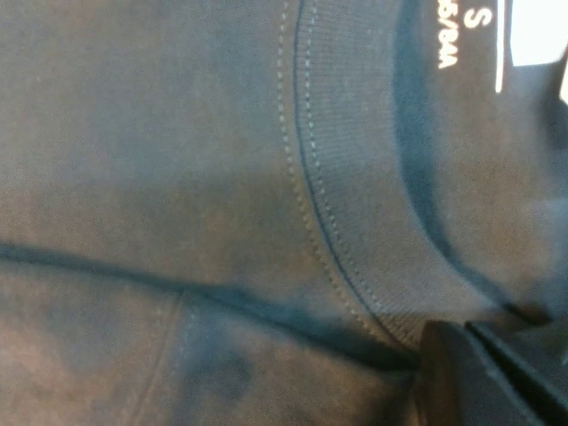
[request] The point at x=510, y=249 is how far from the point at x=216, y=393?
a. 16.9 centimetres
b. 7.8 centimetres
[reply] b.
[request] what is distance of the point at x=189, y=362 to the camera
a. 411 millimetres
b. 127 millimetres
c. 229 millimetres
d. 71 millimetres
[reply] b.
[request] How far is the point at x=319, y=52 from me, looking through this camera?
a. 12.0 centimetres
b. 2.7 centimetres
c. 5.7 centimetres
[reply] a.
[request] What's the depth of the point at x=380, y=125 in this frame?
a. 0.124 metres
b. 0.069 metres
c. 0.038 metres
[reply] a.
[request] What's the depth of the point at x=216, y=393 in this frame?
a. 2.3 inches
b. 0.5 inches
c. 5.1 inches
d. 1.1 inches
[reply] c.
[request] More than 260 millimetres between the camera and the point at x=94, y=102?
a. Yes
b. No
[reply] b.
